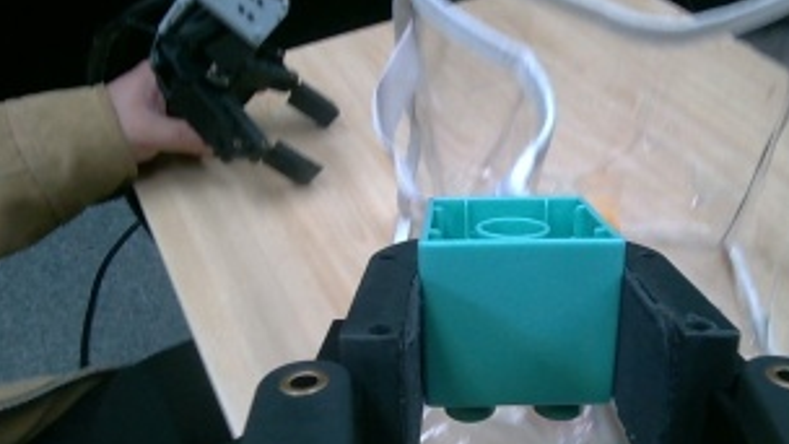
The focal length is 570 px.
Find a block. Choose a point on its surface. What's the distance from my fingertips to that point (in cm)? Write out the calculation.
Where the fingertips would meet: pixel (508, 277), depth ≈ 11.2 cm
Block: pixel (517, 310), depth ≈ 8.9 cm
Forward = object depth − fingertip depth = 8.9 − 11.2 = -2.3 cm
Right of the fingertips ≈ 0.0 cm
Down from the fingertips ≈ 0.4 cm
Total distance = √(forward² + right² + down²) = √((-2.3)² + 0.0² + 0.4²) = 2.3 cm
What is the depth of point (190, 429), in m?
0.384
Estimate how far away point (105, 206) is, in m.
1.266
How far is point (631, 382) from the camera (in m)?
0.084
